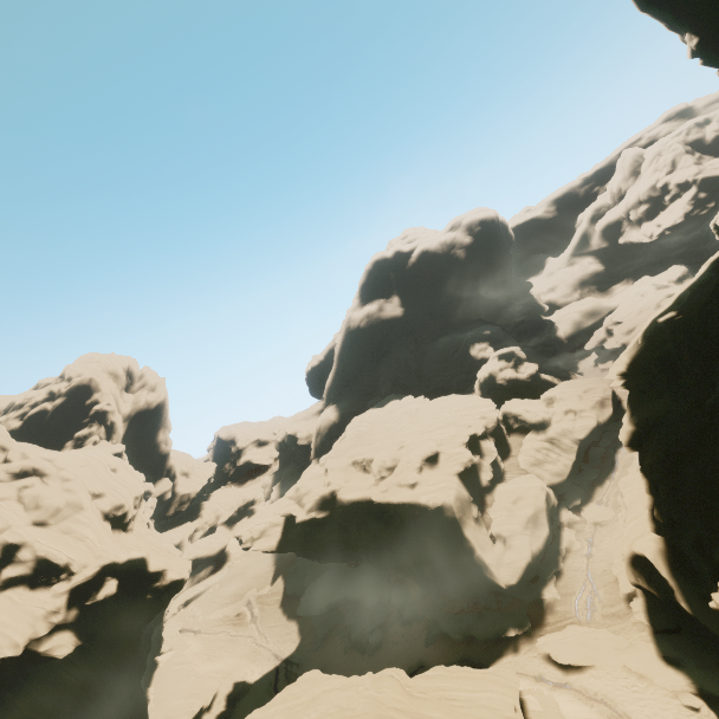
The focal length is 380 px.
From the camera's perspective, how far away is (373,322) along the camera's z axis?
7580cm

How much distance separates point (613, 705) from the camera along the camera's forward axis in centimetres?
2223

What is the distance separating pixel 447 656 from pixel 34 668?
36.5m

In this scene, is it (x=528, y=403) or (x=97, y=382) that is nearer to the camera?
(x=528, y=403)

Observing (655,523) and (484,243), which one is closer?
(655,523)

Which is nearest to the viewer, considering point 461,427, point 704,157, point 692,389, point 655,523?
point 692,389

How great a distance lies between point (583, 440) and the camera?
139 ft

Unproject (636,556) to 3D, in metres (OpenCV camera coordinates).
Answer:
(18.82, 13.36, 25.78)

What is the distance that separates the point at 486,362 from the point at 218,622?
2341 inches

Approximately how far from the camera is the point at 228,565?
236 feet

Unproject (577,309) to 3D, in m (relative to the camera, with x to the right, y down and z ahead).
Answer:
(42.93, -9.89, 75.07)

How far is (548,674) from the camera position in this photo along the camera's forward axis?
85.7 feet

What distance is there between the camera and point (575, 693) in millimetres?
23913

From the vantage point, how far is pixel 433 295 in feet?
262

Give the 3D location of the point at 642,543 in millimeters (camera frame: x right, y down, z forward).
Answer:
(18656, 12109, 25043)

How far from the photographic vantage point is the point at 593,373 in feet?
194

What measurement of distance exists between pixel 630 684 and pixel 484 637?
10.4m

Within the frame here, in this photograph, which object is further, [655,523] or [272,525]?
[272,525]

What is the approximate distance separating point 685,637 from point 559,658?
303 inches

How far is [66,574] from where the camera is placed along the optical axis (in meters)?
36.7

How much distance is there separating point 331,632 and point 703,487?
45.7 meters

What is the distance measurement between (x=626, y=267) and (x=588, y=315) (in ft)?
49.9

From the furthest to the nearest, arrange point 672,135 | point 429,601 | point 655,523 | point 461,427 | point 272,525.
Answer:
point 672,135, point 272,525, point 461,427, point 429,601, point 655,523
